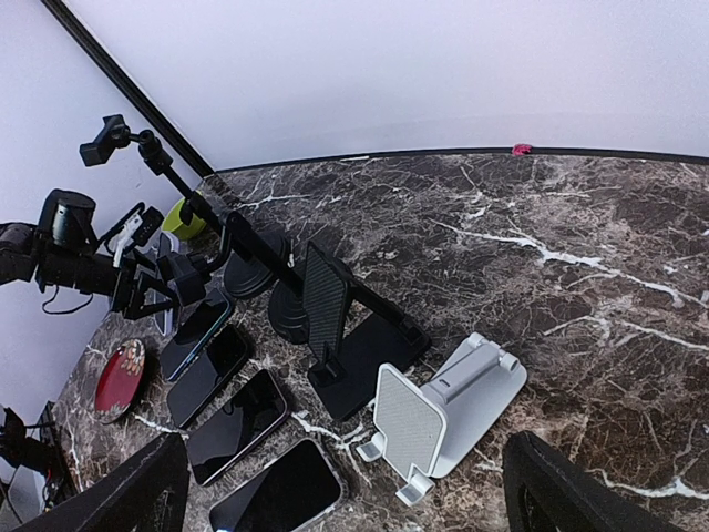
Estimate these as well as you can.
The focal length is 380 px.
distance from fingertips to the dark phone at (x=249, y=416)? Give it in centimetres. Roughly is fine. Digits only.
32
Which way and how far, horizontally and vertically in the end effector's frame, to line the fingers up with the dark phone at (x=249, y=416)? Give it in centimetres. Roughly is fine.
left: 10 and down: 22
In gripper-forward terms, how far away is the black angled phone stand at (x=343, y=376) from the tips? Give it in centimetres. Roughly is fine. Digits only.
16
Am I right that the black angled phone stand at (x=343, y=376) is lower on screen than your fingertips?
no
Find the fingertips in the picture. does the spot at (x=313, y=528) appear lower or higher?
lower
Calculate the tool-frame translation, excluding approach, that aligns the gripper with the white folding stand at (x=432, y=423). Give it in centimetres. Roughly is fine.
right: 5 and down: 9
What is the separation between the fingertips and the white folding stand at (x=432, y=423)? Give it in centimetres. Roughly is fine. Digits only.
14
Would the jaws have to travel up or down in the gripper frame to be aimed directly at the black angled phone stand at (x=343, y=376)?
down
